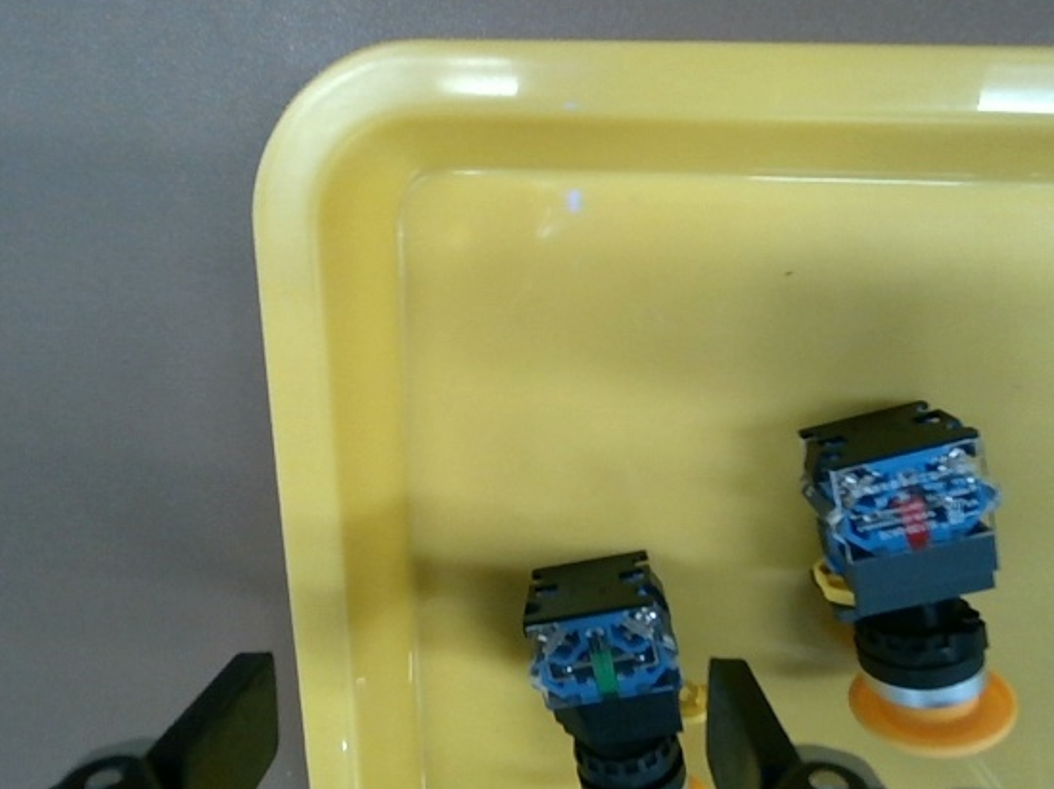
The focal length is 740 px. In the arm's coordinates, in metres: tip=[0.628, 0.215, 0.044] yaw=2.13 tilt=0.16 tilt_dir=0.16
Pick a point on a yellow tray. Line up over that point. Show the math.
Yellow tray: at (573, 276)
Spot straight below the gripper: (517, 575)
Gap right in the image ≈ 0.016 m
Gap up in the image ≈ 0.083 m
Image right, in the arm's axes = (cos(yaw), sin(yaw)) = (cos(2.13), sin(2.13)) = (-0.531, 0.848)
Image up, in the arm's axes = (-sin(yaw), cos(yaw)) = (-0.848, -0.531)
Move = gap right × image right + gap up × image up = 0.016 × (-0.531, 0.848) + 0.083 × (-0.848, -0.531) = (-0.079, -0.031) m
New position = tip + move = (0.628, 0.215) + (-0.079, -0.031) = (0.549, 0.184) m
Length of the move = √((-0.079)² + (-0.031)²) = 0.085 m
Lined up already (within 0.02 m)? 0.085 ≥ 0.02, so no
